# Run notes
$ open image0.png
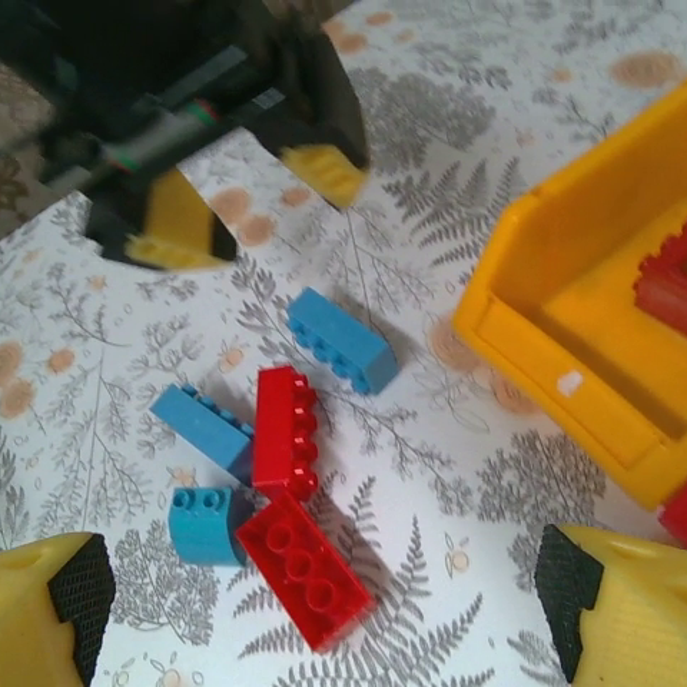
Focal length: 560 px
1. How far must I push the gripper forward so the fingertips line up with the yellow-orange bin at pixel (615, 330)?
7.3in
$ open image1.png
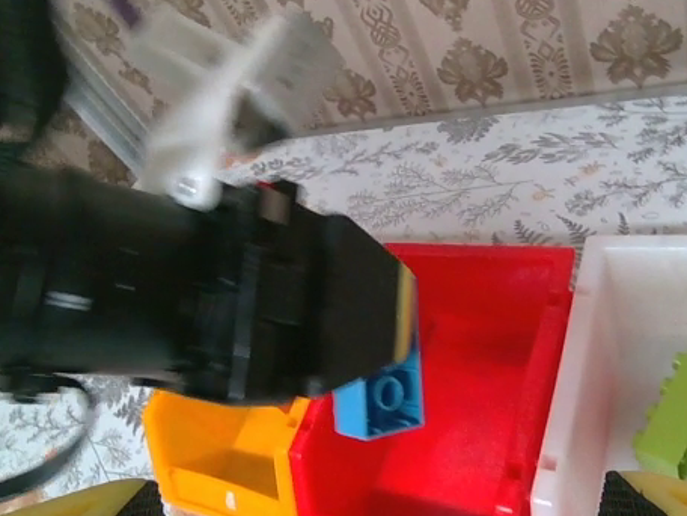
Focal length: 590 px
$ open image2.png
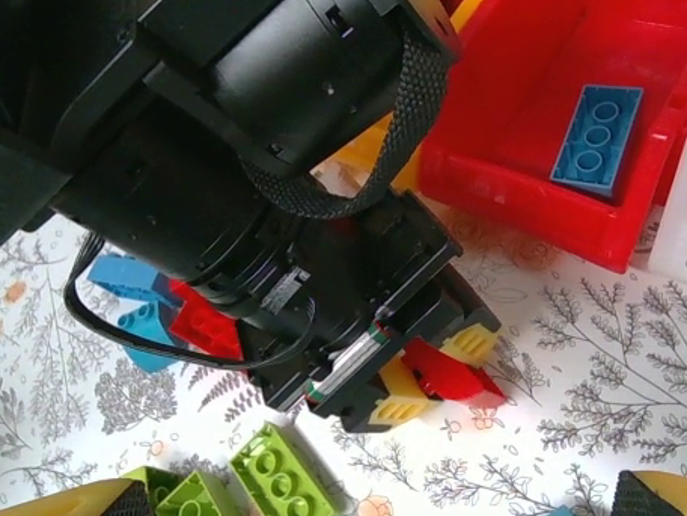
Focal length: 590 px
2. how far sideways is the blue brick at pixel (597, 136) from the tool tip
4.7in right
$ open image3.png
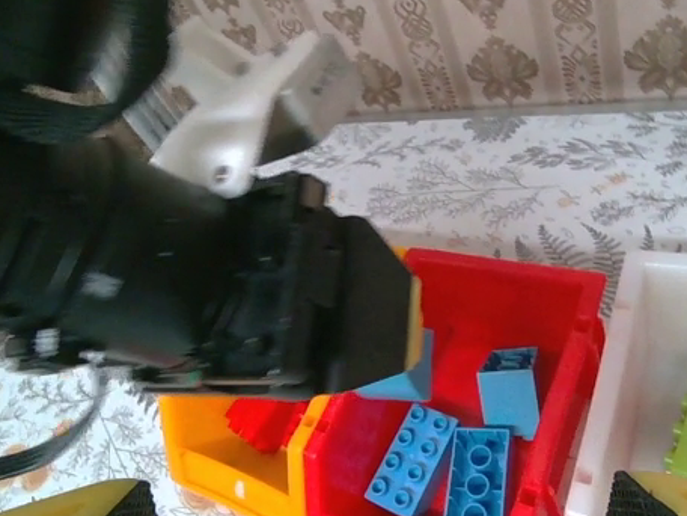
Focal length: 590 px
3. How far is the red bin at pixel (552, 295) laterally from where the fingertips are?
3.9in right
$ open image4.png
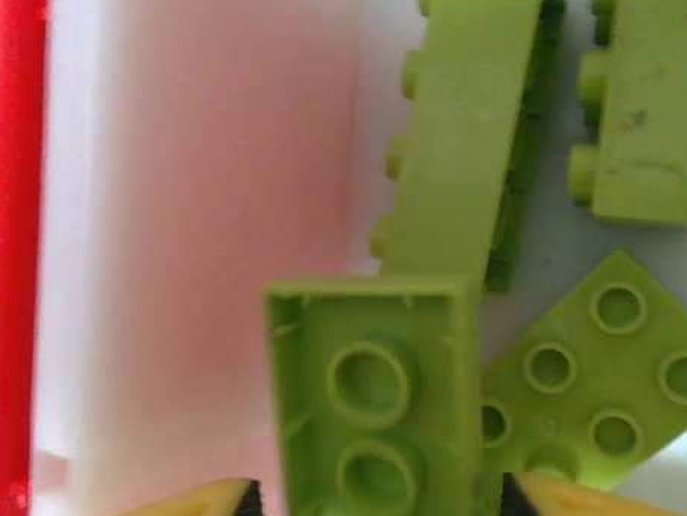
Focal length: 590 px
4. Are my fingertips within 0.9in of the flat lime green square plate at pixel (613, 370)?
nope
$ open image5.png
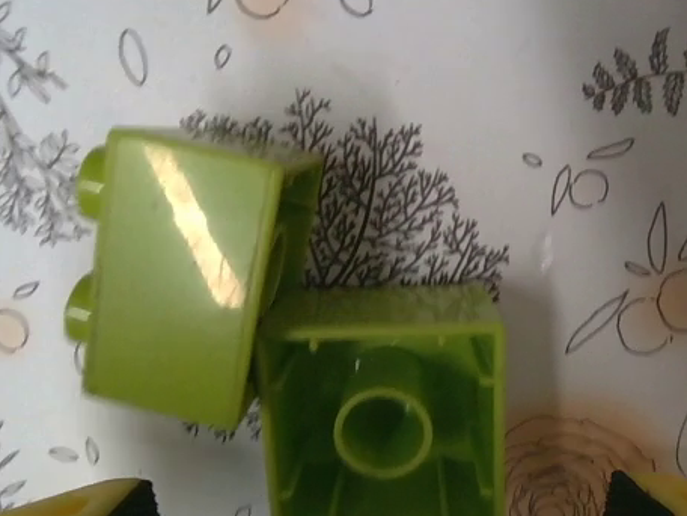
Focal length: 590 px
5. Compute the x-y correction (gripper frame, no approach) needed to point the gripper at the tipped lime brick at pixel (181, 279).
0.9in left; 1.7in up
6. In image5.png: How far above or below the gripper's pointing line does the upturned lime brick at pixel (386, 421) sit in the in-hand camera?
0.6in up
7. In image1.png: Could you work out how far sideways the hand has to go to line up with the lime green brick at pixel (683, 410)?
5.7in right
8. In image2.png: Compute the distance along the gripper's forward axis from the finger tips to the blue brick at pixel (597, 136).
9.5in
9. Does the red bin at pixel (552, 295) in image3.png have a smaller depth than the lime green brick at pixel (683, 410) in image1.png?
nope
